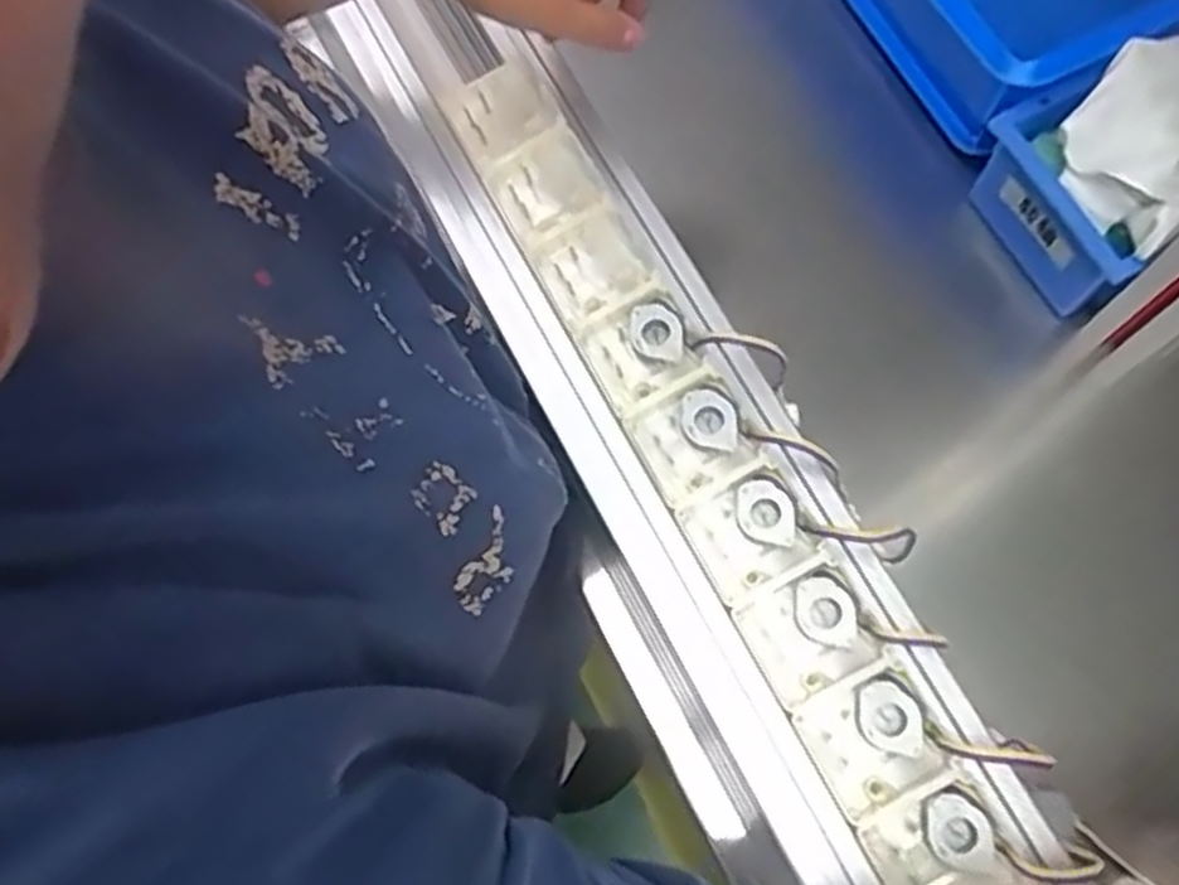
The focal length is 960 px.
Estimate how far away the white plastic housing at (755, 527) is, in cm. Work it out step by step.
Edge pixels: (715, 484), (768, 580)
Actual size ≈ 4.9 cm
Size in the image = √((768 - 715)² + (580 - 484)²) = 110 px
Depth = focal length · actual size / size in the image = 960 · 4.9 / 110 = 42.8 cm
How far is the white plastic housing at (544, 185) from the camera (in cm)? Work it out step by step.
Edge pixels: (503, 213), (590, 160)
Actual size ≈ 5.2 cm
Size in the image = √((590 - 503)² + (213 - 160)²) = 102 px
Depth = focal length · actual size / size in the image = 960 · 5.2 / 102 = 48.9 cm
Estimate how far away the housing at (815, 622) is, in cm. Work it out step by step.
Edge pixels: (776, 578), (836, 681)
Actual size ≈ 5.2 cm
Size in the image = √((836 - 776)² + (681 - 578)²) = 119 px
Depth = focal length · actual size / size in the image = 960 · 5.2 / 119 = 41.9 cm
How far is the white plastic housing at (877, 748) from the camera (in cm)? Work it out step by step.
Edge pixels: (824, 688), (889, 799)
Actual size ≈ 5.4 cm
Size in the image = √((889 - 824)² + (799 - 688)²) = 129 px
Depth = focal length · actual size / size in the image = 960 · 5.4 / 129 = 40.2 cm
